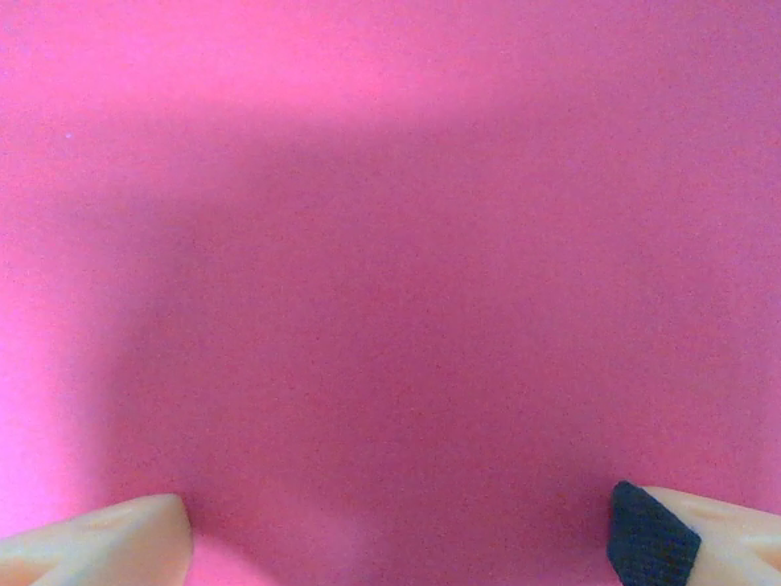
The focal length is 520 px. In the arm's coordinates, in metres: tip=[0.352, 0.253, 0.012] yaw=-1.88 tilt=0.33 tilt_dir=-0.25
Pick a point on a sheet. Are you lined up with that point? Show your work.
Sheet: pixel (394, 266)
Spot straight below the gripper: (404, 513)
Offset right in the picture ≈ -0.002 m
Offset up in the picture ≈ 0.045 m
Picture right, in the arm's axes = (cos(yaw), sin(yaw)) = (cos(-1.88), sin(-1.88)) = (-0.304, -0.953)
Picture up, in the arm's axes = (-sin(yaw), cos(yaw)) = (0.953, -0.304)
Move = offset right · picture right + offset up · picture up = -0.002 · (-0.304, -0.953) + 0.045 · (0.953, -0.304) = (0.043, -0.012) m
Goal = tip + move = (0.352, 0.253) + (0.043, -0.012) = (0.395, 0.241) m
Distance to move = √(0.043² + (-0.012)²) = 0.045 m
Lined up (within 0.02 m)? 0.045 ≥ 0.02, so no
